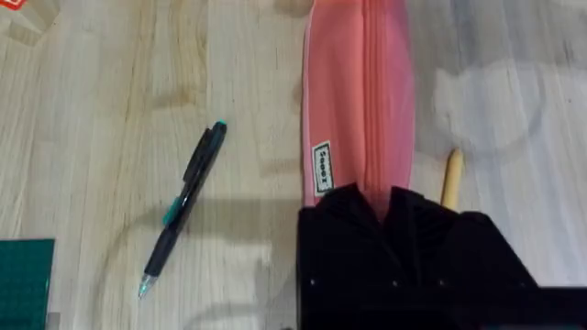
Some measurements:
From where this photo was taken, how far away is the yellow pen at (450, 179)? In this image, the depth of the yellow pen at (450, 179) is roughly 278 mm.
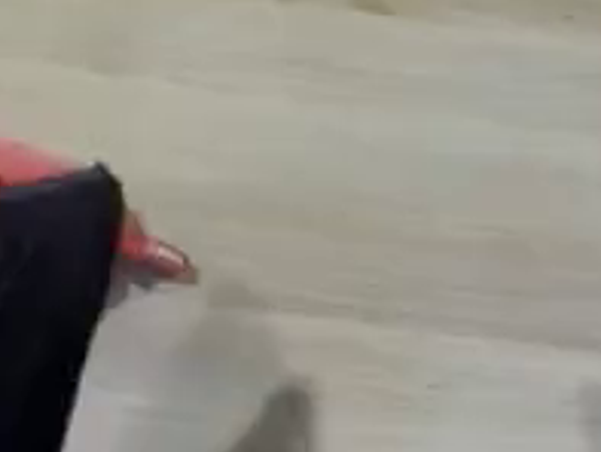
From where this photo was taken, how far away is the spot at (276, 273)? In this image, the depth of the spot at (276, 273) is roughly 447 mm.
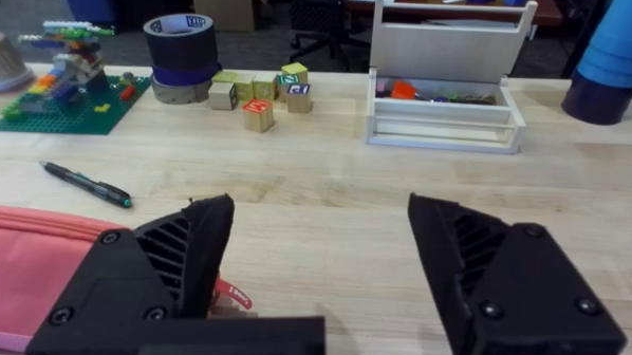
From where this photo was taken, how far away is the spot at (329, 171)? In this image, the depth of the spot at (329, 171) is roughly 445 mm.
